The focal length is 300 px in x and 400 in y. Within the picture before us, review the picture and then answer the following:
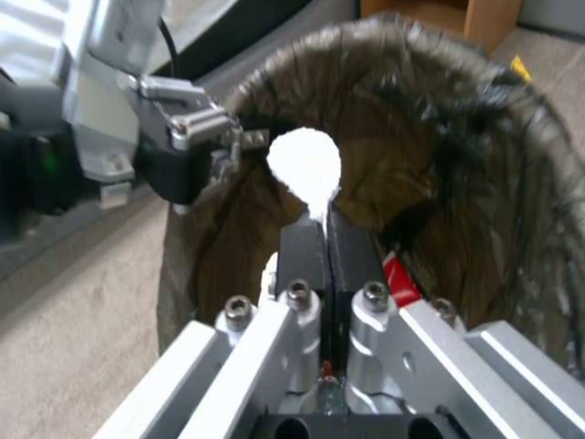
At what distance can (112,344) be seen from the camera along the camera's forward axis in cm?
66.5

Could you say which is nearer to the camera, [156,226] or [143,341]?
[143,341]

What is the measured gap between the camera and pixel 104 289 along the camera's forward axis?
0.746m

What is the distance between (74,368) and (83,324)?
0.268ft

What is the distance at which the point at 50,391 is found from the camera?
640 millimetres

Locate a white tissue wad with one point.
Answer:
(305, 164)

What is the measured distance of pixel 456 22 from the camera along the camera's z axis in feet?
3.138

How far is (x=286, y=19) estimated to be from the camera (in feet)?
2.939

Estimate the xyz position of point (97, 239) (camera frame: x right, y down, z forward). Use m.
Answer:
(-0.553, 0.041, 0.842)

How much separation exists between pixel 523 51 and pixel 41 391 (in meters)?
1.429

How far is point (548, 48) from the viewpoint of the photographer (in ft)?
2.838

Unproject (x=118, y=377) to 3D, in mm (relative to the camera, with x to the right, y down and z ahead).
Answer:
(-367, 250, 624)

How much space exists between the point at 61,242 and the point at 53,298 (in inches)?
6.10

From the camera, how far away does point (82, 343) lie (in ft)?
2.238

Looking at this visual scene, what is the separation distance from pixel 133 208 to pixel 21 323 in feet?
1.086

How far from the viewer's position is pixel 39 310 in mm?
754

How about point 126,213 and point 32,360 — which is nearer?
point 32,360
